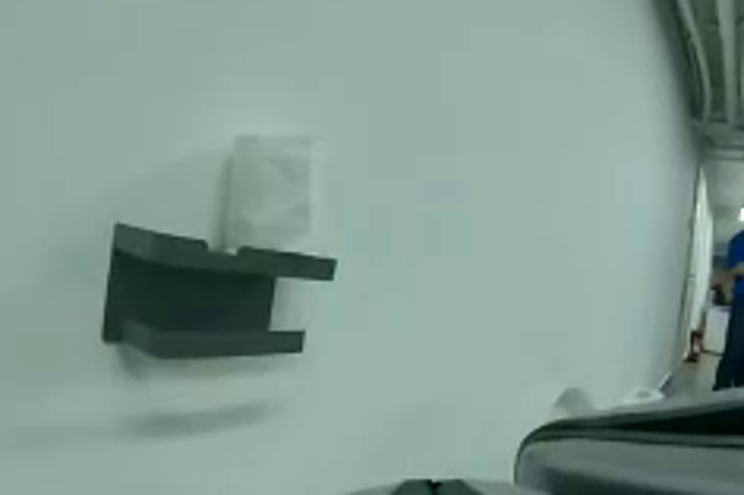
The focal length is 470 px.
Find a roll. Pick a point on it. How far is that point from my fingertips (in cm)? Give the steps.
Where the fingertips would meet: at (454, 472), depth: about 11.0 cm
Roll: at (266, 197), depth: about 38.3 cm
Ahead = object depth - fingertip depth = 38.3 - 11.0 = 27.3 cm
Right of the fingertips: about -13.7 cm
Down from the fingertips: about -10.1 cm
Straight-line distance = sqrt(ahead^2 + right^2 + down^2) = sqrt(27.3^2 + (-13.7)^2 + (-10.1)^2) = 32.2 cm
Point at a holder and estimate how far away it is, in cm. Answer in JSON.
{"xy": [206, 297], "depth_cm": 42.8}
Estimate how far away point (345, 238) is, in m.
0.574
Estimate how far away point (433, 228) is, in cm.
72.3
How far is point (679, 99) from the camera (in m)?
2.734
